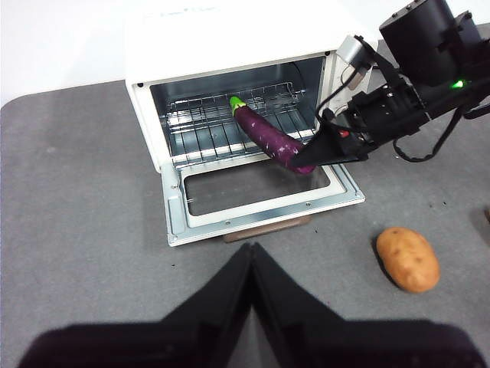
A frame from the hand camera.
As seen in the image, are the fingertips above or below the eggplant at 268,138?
Below
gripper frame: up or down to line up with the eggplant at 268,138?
Down
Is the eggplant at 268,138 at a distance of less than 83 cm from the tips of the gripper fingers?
Yes
